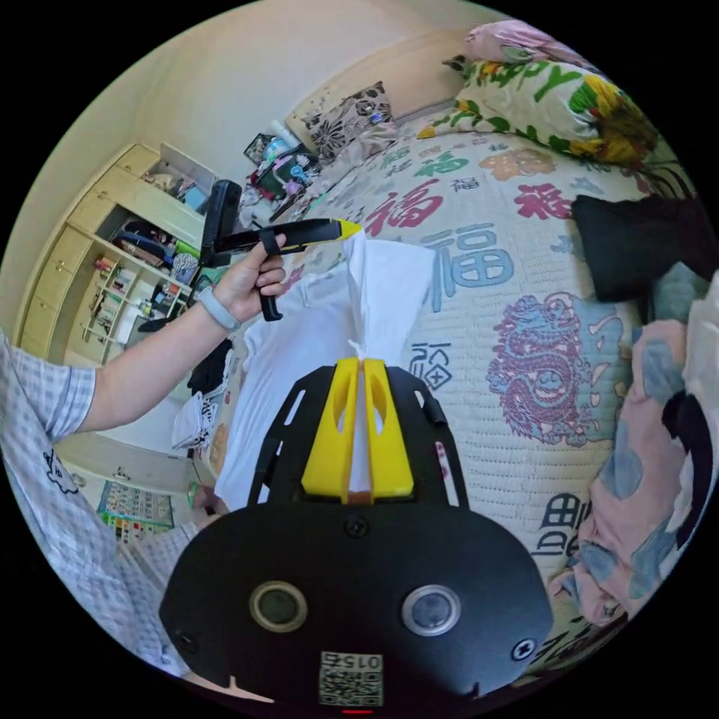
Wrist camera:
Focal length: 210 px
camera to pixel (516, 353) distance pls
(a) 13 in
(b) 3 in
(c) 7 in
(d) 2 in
c

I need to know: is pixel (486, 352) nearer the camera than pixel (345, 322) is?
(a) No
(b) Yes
b

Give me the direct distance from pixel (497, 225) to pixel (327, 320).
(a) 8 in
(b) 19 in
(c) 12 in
c

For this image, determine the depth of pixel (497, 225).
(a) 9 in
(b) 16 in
a

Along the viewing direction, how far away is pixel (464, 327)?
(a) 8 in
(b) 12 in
a

